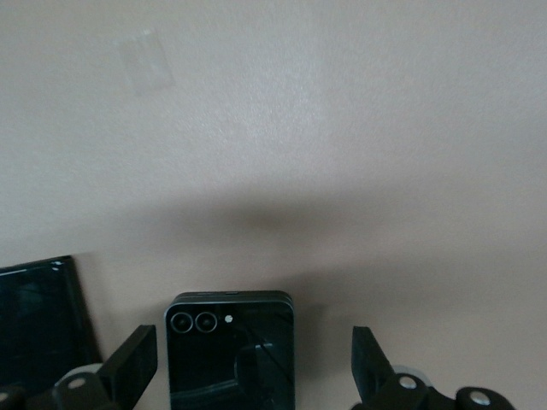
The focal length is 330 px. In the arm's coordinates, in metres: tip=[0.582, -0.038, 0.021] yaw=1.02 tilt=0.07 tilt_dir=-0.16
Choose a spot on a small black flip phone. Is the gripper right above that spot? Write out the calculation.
Small black flip phone: pixel (229, 349)
Where the gripper would land: (256, 324)
Offset right in the picture ≈ -0.014 m
Offset up in the picture ≈ -0.013 m
Picture right, in the arm's axes = (cos(yaw), sin(yaw)) = (cos(1.02), sin(1.02)) = (0.523, 0.852)
Picture up, in the arm's axes = (-sin(yaw), cos(yaw)) = (-0.852, 0.523)
Move = offset right × picture right + offset up × picture up = -0.014 × (0.523, 0.852) + (-0.013) × (-0.852, 0.523) = (0.004, -0.019) m
Goal = tip + move = (0.582, -0.038) + (0.004, -0.019) = (0.586, -0.057) m
Length of the move = √(0.004² + (-0.019)²) = 0.019 m
Lined up (within 0.02 m)? 0.019 < 0.02, so yes
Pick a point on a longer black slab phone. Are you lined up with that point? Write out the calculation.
Longer black slab phone: pixel (39, 319)
Where the gripper would land: (256, 324)
Offset right in the picture ≈ -0.120 m
Offset up in the picture ≈ 0.000 m
Picture right, in the arm's axes = (cos(yaw), sin(yaw)) = (cos(1.02), sin(1.02)) = (0.523, 0.852)
Picture up, in the arm's axes = (-sin(yaw), cos(yaw)) = (-0.852, 0.523)
Move = offset right × picture right + offset up × picture up = -0.120 × (0.523, 0.852) + 0.000 × (-0.852, 0.523) = (-0.063, -0.102) m
Goal = tip + move = (0.582, -0.038) + (-0.063, -0.102) = (0.519, -0.140) m
Length of the move = √((-0.063)² + (-0.102)²) = 0.120 m
Lined up (within 0.02 m)? 0.120 ≥ 0.02, so no
